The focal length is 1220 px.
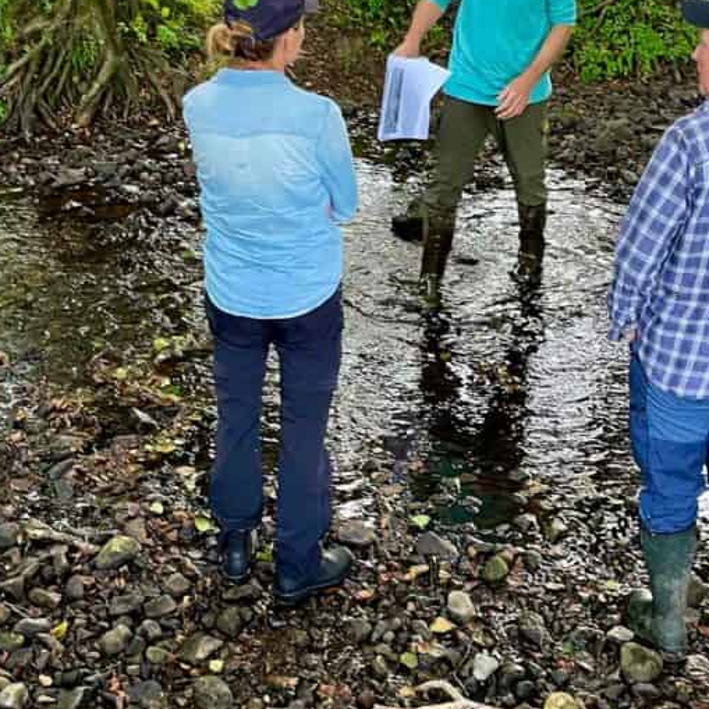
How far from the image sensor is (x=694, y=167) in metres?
3.31

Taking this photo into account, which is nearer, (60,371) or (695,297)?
(695,297)

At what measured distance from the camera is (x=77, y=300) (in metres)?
6.49

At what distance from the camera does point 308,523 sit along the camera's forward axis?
4.06 meters

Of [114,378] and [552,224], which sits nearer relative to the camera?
[114,378]

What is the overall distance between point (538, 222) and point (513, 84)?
965 millimetres

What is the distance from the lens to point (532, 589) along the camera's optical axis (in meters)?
4.32

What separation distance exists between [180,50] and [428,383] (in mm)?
5084

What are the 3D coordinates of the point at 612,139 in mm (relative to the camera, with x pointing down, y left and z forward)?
(-1509, -1811, 8557)

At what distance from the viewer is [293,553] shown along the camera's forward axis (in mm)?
4103

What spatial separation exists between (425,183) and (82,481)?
3.88m

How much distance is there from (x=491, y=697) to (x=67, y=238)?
4.42 m

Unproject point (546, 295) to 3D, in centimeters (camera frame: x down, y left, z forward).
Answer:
(-31, -103, 651)

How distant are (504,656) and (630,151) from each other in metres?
5.22

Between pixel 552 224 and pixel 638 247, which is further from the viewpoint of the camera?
pixel 552 224

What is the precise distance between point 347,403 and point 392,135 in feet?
4.82

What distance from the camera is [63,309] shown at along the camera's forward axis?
6.38 metres

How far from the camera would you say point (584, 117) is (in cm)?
902

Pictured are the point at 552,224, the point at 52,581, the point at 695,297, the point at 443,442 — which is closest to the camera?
the point at 695,297

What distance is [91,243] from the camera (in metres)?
7.21

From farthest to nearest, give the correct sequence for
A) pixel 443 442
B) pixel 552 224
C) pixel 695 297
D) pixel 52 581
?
1. pixel 552 224
2. pixel 443 442
3. pixel 52 581
4. pixel 695 297

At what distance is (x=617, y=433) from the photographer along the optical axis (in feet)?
17.5

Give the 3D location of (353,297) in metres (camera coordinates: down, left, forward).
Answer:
(-0.31, 0.01, 6.52)
